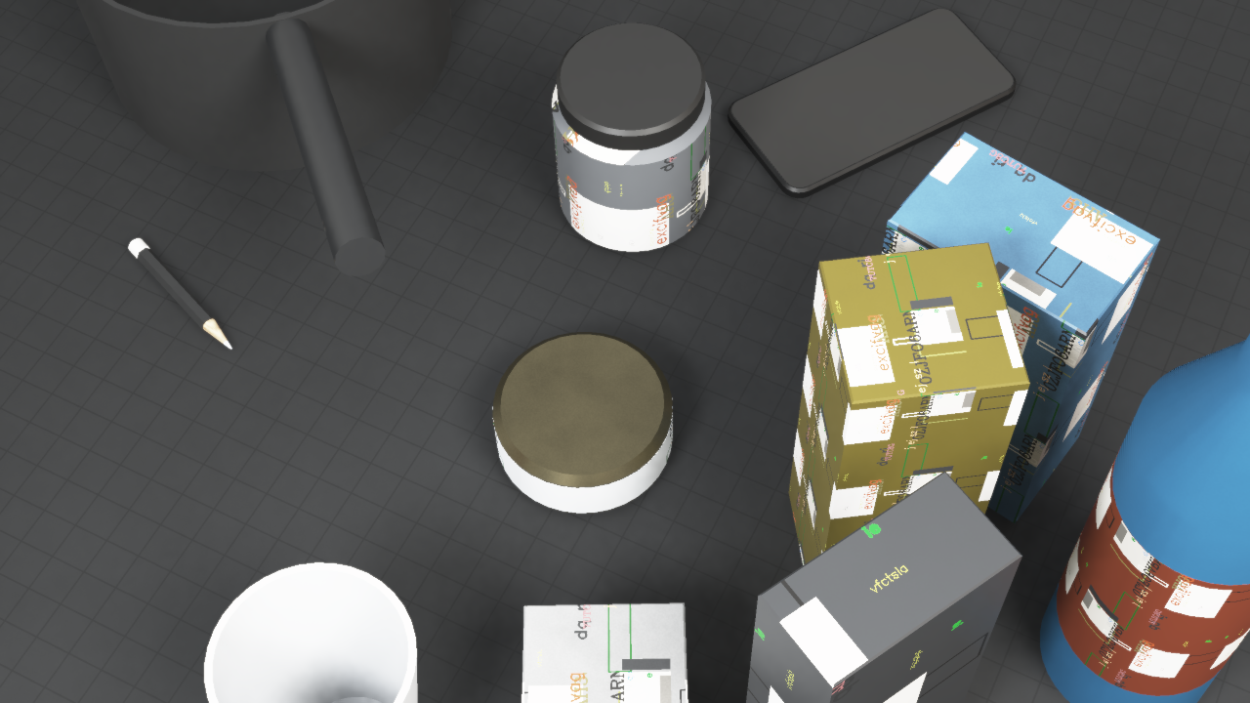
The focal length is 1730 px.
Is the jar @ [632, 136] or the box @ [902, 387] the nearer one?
the box
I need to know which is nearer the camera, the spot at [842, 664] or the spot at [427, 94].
the spot at [842, 664]
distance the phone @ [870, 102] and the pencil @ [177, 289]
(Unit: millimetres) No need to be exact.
382 mm
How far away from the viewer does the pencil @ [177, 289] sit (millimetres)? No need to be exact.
885 mm
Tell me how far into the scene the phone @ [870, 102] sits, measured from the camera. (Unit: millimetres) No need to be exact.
944 mm
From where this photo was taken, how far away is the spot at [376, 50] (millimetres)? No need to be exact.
893 mm
